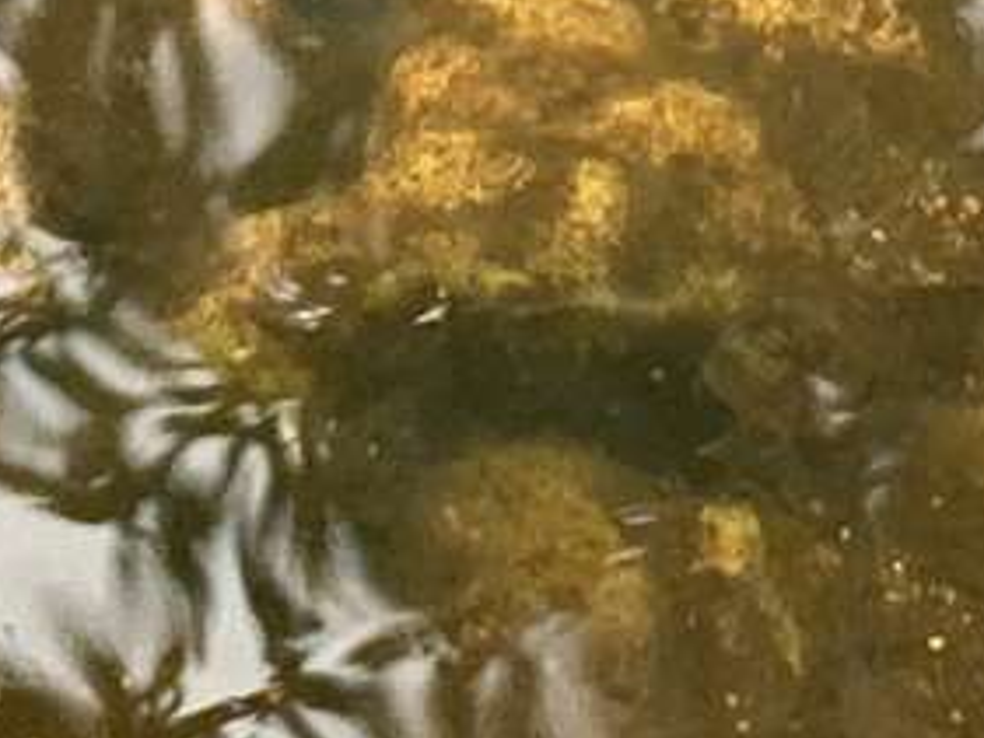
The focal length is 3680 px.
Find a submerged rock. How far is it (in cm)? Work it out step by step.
Location: (541, 173)
Endpoints: (232, 236), (772, 166)
Apparent size = √((772 − 232)² + (236 − 166)²) = 545 px
Actual size ≈ 30.0 cm
Depth = focal length × actual size / apparent size = 3680 × 30.0 / 545 = 202.6 cm
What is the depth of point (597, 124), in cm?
205.2
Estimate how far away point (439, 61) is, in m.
2.06
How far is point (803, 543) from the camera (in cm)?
192.7
